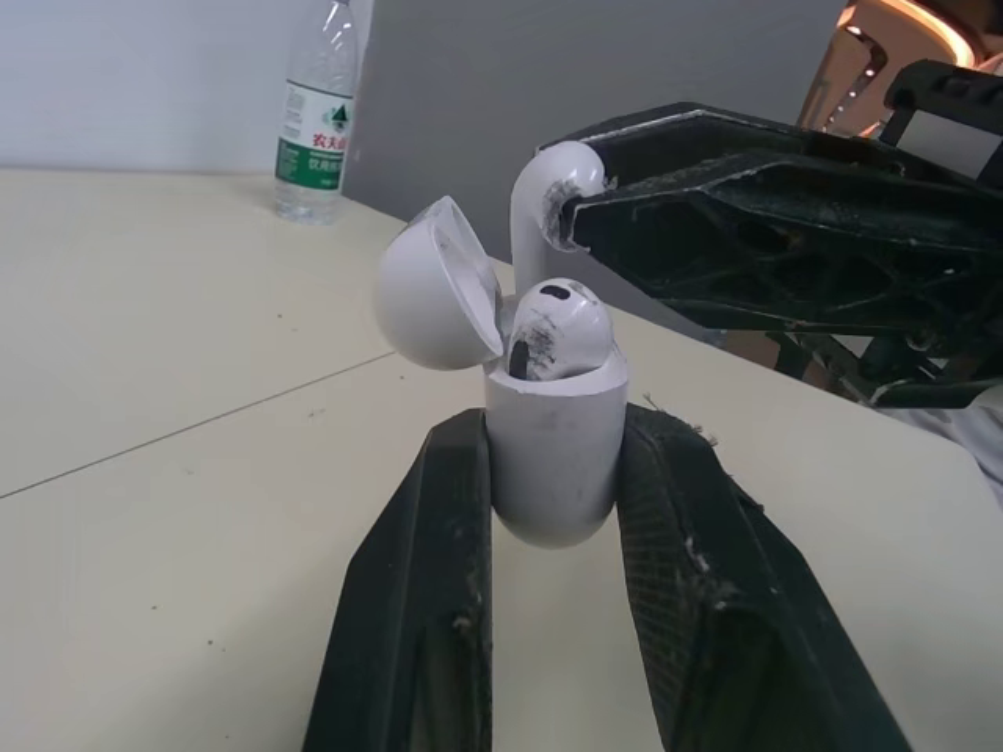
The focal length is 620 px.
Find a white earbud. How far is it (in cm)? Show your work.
Position in the image: (561, 328)
Edge pixels: (561, 279), (561, 378)
Span in the image = 378 − 279 = 99 px
True span ≈ 1.3 cm
Depth = focal length × true span ÷ span in the image = 620 × 1.3 ÷ 99 = 8.1 cm
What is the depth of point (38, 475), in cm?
22.2
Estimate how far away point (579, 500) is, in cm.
8.3
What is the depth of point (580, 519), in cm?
8.5
